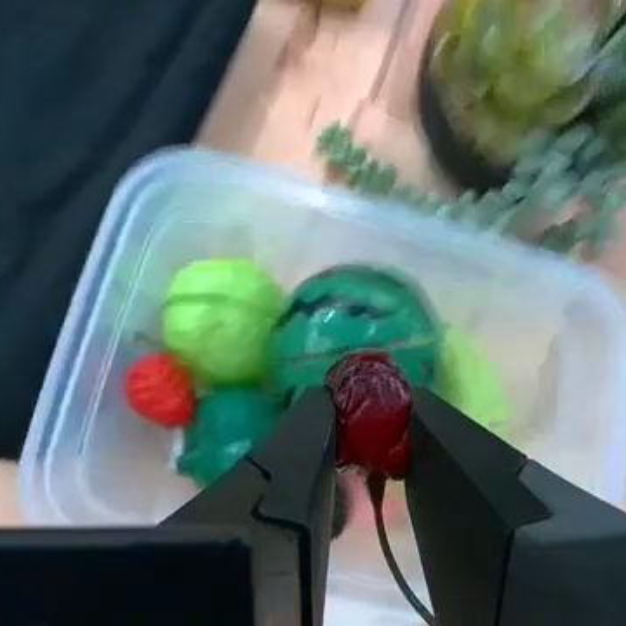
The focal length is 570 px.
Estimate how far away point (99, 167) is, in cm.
23.9
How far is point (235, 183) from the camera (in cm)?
17.4
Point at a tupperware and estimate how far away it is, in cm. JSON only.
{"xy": [204, 206], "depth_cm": 18.7}
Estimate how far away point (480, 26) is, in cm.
20.8
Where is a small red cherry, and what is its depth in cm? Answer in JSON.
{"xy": [157, 381], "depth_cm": 19.7}
